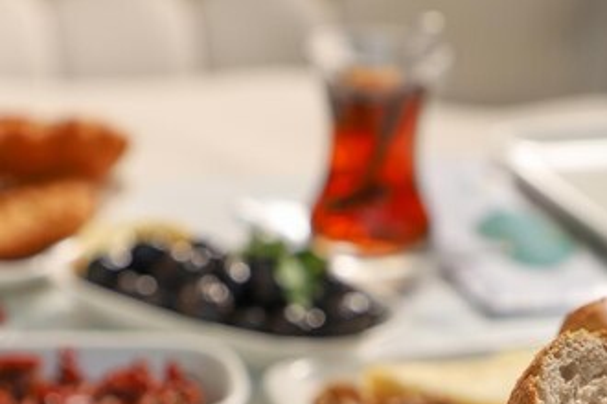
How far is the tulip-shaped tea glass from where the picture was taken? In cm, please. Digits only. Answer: 120.0
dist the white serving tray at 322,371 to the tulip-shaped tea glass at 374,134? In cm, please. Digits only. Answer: 19.2
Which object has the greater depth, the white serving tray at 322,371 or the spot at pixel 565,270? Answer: spot at pixel 565,270
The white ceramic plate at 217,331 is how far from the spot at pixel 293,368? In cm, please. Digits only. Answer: 5.1
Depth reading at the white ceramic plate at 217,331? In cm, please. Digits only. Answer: 108.3
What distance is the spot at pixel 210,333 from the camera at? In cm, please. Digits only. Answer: 108.5
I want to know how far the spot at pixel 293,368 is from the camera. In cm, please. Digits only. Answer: 105.1
